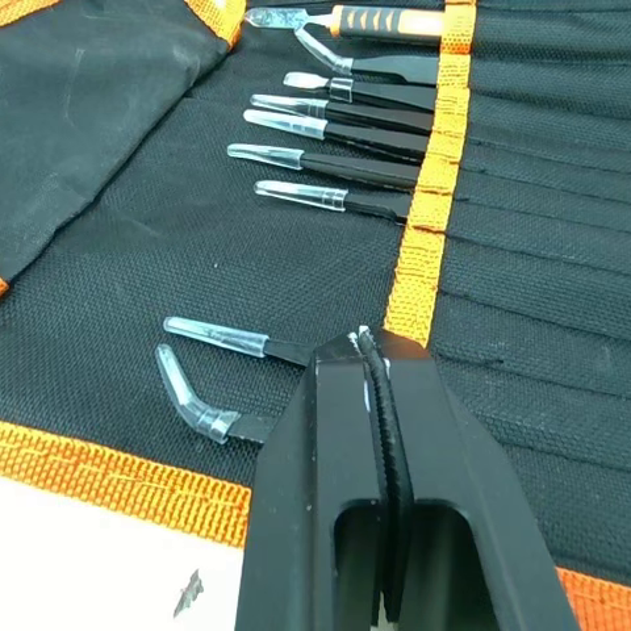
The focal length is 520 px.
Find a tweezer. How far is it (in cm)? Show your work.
Location: (360, 170)
Edges: (228, 153), (417, 178)
Size in the image = sqrt((417 - 228)^2 + (178 - 153)^2) = 191 px
Actual size ≈ 5.5 cm
Distance = focal length * actual size / size in the image = 520 * 5.5 / 191 = 15.0 cm
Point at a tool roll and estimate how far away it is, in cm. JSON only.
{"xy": [69, 193], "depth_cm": 13.8}
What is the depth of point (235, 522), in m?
0.09
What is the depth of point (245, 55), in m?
0.18
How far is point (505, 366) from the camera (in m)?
0.11
